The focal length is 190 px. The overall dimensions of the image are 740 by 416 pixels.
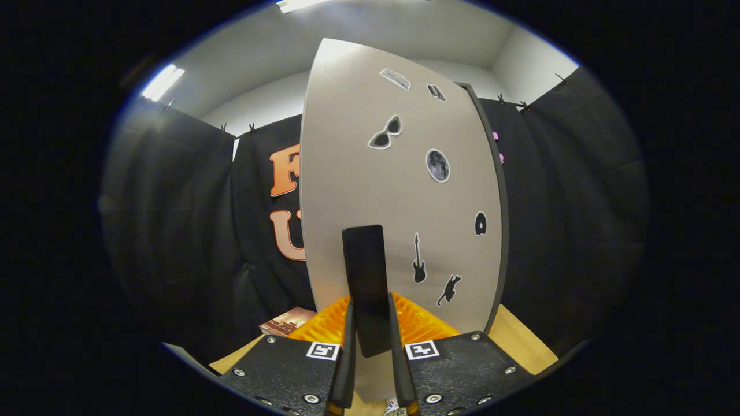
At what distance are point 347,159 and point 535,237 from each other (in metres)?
1.021

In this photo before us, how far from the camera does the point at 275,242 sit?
0.894 meters

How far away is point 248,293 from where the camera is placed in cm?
79.5

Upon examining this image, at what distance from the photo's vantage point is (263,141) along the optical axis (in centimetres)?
94.7

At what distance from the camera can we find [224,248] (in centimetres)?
77.0

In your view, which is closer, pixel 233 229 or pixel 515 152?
pixel 515 152

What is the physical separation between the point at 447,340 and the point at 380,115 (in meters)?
0.227

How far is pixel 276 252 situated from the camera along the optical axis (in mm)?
896

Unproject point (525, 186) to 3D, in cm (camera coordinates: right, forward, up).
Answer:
(76.6, 72.8, 16.8)

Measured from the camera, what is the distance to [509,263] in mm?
735

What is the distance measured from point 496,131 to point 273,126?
1.322m

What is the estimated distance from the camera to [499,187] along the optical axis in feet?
0.996

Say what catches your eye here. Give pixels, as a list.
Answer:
- black handle (365, 283)

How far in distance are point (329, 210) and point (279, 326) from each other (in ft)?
2.274

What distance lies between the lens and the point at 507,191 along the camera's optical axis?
75.2 centimetres

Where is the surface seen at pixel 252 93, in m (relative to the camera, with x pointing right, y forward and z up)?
(-1.179, 1.147, 1.351)

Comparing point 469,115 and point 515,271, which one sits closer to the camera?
point 469,115

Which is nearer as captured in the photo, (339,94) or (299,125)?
(339,94)
